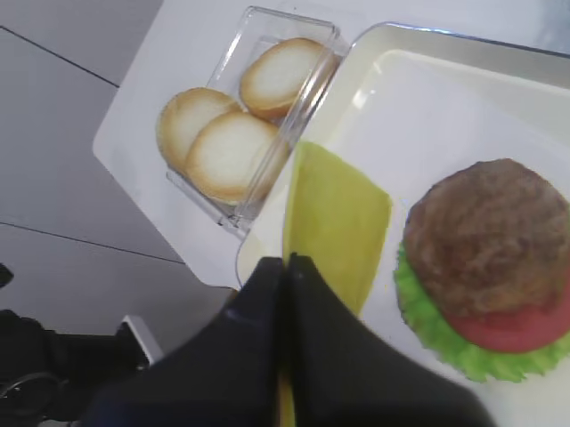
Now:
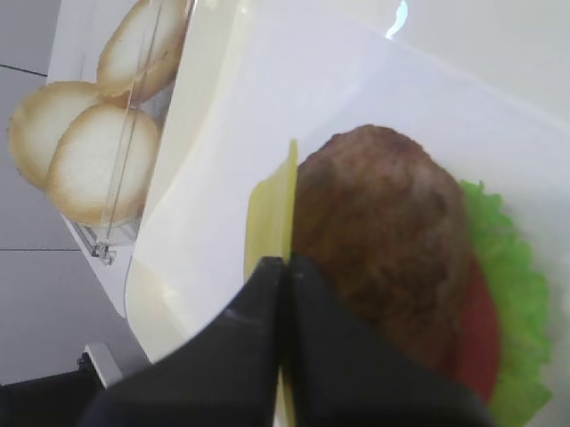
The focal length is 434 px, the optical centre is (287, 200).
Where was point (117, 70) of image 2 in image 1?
[263, 90]
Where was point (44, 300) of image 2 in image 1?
[24, 283]
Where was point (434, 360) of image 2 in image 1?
[549, 288]
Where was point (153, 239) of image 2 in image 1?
[268, 220]
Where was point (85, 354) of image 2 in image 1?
[125, 323]
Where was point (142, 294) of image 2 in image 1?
[250, 261]
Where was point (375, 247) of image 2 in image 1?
[513, 226]
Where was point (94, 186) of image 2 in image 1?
[230, 171]
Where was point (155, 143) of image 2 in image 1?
[288, 148]
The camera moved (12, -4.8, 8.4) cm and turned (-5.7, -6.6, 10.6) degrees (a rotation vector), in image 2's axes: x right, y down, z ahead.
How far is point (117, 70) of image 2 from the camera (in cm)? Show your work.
In image 1: (263, 90)
Lens distortion: small
Corrected for the turn = (263, 90) rotated by (5.7, 6.6, -10.6) degrees = (288, 45)
Parallax in x = 288 - 117 = 171 px
Pixels from centre = 288 - 287 = 1 px
Depth = (focal length * move right - pixels from centre * move ahead) / parallax = (434 * 12 - 1 * 8.4) / 171 = (5208 - 8.4) / 171 = 5199.6 / 171 = 30.4 cm
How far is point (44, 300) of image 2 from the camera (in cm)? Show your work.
In image 1: (24, 283)
Lens distortion: small
Corrected for the turn = (24, 283) rotated by (5.7, 6.6, -10.6) degrees = (106, 275)
Parallax in x = 106 - 44 = 62 px
Pixels from centre = 106 - 287 = -181 px
Depth = (focal length * move right - pixels from centre * move ahead) / parallax = (434 * 12 - (-181) * 8.4) / 62 = (5208 - (-1520.4)) / 62 = 6728.4 / 62 = 108.5 cm
